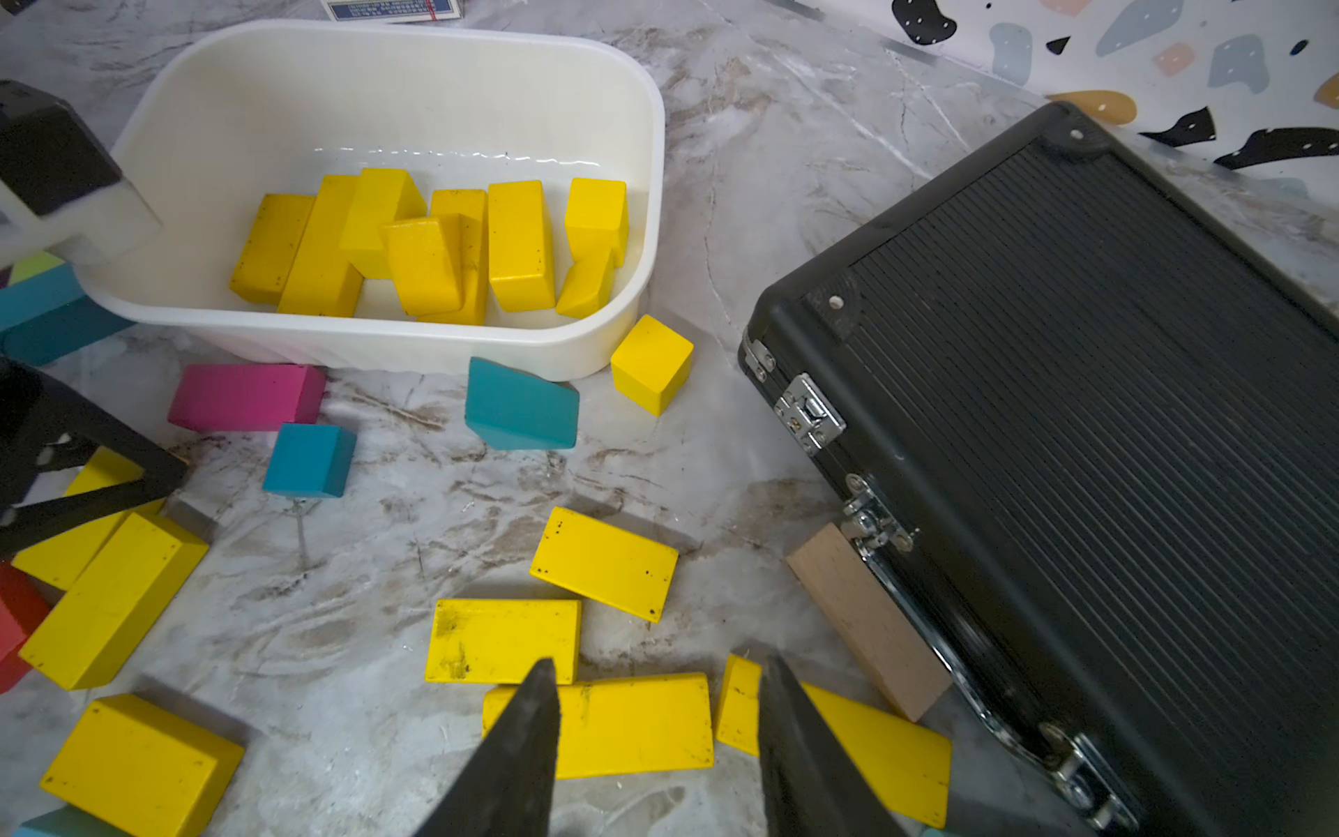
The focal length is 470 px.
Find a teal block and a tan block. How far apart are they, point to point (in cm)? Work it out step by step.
Teal block: pixel (522, 402), depth: about 21.9 cm
Tan block: pixel (861, 615), depth: about 20.1 cm
Offset in the image plane: about 17.4 cm
Depth offset = 21.9 - 20.1 = 1.8 cm
Distance = sqrt(offset in the image plane^2 + depth offset^2) = sqrt(17.4^2 + 1.8^2) = 17.5 cm
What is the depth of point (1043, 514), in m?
0.169
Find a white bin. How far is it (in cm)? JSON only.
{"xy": [406, 43], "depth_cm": 24.1}
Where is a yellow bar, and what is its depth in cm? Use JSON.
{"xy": [638, 725], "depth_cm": 18.6}
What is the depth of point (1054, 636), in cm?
15.7
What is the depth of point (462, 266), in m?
0.248
